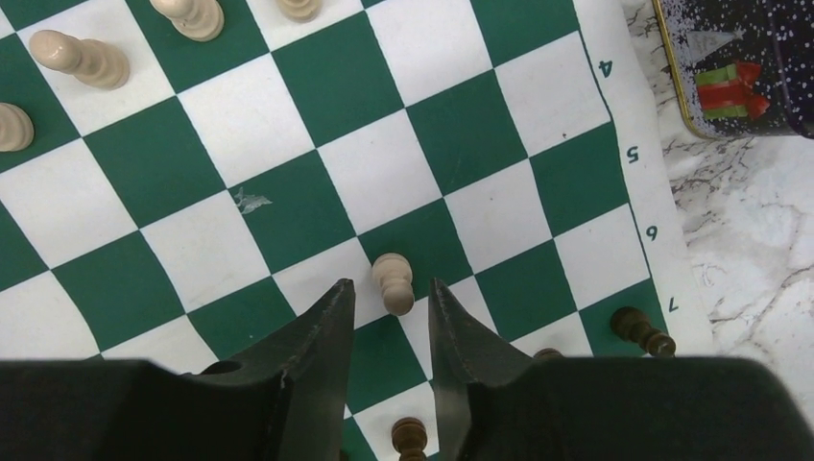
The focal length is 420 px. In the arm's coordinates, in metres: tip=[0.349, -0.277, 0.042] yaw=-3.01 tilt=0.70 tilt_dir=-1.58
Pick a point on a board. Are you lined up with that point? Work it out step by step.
Board: pixel (428, 130)
Where the gripper would land, going straight down: (390, 287)
Gap right in the picture ≈ 0.017 m
Gap up in the picture ≈ 0.056 m
Picture right, in the arm's axes = (cos(yaw), sin(yaw)) = (cos(-3.01), sin(-3.01)) = (-0.991, -0.131)
Picture up, in the arm's axes = (-sin(yaw), cos(yaw)) = (0.131, -0.991)
Move = gap right × picture right + gap up × picture up = 0.017 × (-0.991, -0.131) + 0.056 × (0.131, -0.991) = (-0.010, -0.058) m
New position = tip + move = (0.349, -0.277) + (-0.010, -0.058) = (0.339, -0.335) m
Distance to move = √((-0.010)² + (-0.058)²) = 0.059 m
Lined up (within 0.02 m)? 0.059 ≥ 0.02, so no
